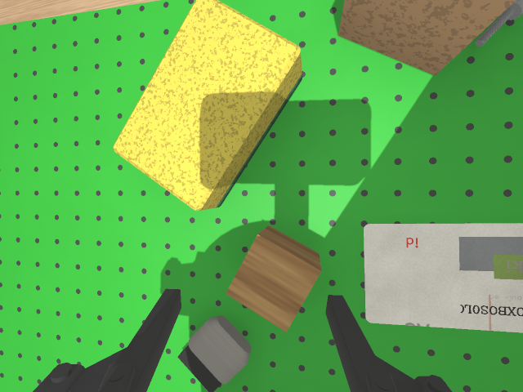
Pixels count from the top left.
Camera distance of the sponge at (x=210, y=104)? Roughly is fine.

Approximately 5 in

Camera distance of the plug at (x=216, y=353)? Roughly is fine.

Approximately 6 in

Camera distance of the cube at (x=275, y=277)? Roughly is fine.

Approximately 5 in

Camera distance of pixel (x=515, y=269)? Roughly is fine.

Approximately 5 in

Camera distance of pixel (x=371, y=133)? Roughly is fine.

Approximately 5 in

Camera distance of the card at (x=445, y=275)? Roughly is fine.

Approximately 5 in

